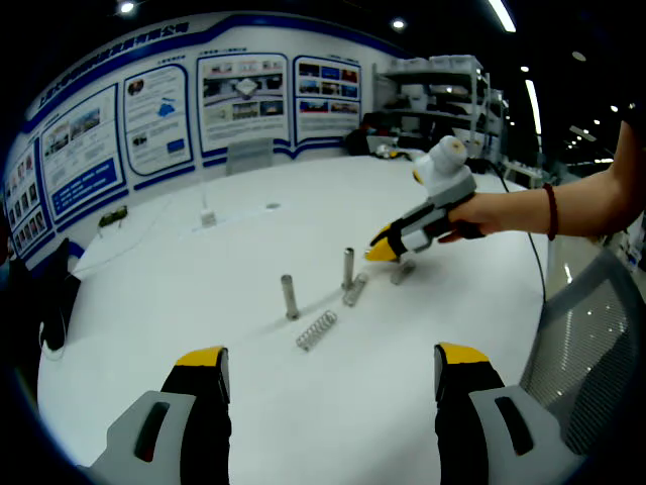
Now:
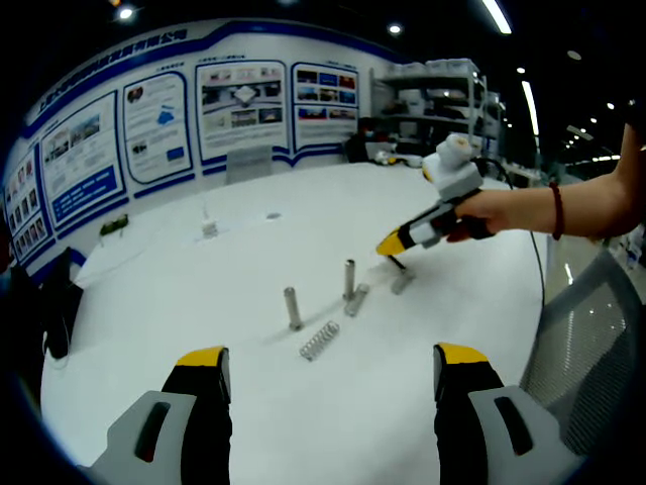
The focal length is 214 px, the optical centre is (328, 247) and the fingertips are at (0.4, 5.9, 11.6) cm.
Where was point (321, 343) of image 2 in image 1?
[318, 333]
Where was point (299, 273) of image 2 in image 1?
[296, 262]
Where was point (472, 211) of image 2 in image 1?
[466, 216]
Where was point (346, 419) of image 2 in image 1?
[344, 413]
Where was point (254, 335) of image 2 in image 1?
[251, 327]
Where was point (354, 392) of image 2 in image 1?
[352, 385]
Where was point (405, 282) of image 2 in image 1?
[404, 273]
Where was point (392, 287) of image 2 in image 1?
[391, 278]
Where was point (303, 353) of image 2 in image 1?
[299, 343]
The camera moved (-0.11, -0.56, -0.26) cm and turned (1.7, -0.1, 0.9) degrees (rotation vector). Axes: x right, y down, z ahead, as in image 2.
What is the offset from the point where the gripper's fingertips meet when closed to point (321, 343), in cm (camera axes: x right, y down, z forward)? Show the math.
In image 1: (318, 333)
Lens distortion: small
Corrected for the turn = (318, 333) rotated by (-1.7, 0.1, -0.9) degrees = (320, 341)
Shift in y = 341 - 343 = -2 px, too small to triangulate
Depth by eye: about 22.0 cm
Right of the camera: about -0.7 cm
Down from the camera: about 10.6 cm
Offset = (right, down, depth) - fingertips = (-0.7, 10.6, 22.0) - (0.4, 5.9, 11.6) = (-1.1, 4.7, 10.4) cm
Would the fingertips close on that exact spot? no
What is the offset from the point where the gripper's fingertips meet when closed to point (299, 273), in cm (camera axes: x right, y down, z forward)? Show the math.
In image 1: (296, 262)
Lens distortion: small
Corrected for the turn = (296, 262) rotated by (-1.7, 0.1, -0.9) degrees = (297, 269)
Shift in y = 269 - 273 = -4 px, too small to triangulate
Depth by eye: about 33.5 cm
Right of the camera = (x - centre x) * depth / focal length = (299 - 328) * 33.5 / 214 = -4.5 cm
Down from the camera = (y - centre y) * depth / focal length = (273 - 247) * 33.5 / 214 = 4.1 cm
Offset = (right, down, depth) - fingertips = (-4.5, 4.1, 33.5) - (0.4, 5.9, 11.6) = (-4.9, -1.8, 21.9) cm
Would the fingertips close on that exact spot? no
